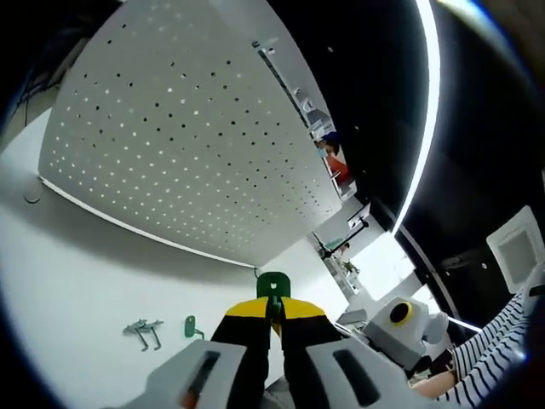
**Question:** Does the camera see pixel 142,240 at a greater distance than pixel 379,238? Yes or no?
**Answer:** No

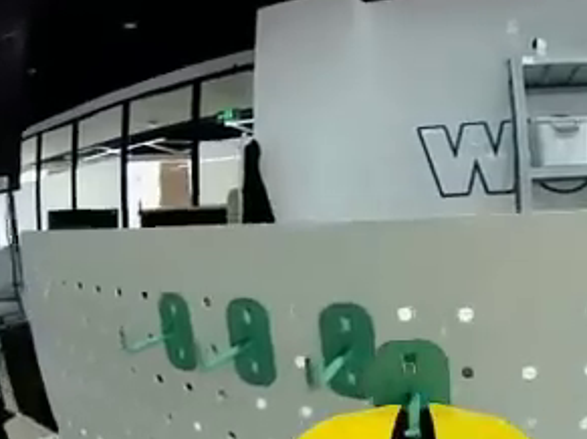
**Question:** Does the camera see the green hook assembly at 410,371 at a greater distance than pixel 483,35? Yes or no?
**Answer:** No

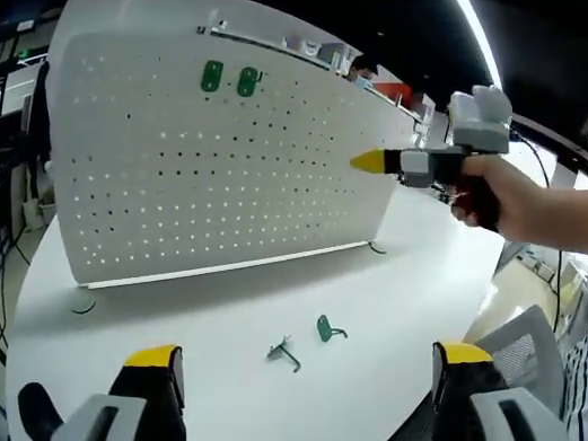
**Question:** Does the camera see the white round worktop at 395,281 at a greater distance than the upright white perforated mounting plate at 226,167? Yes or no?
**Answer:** Yes

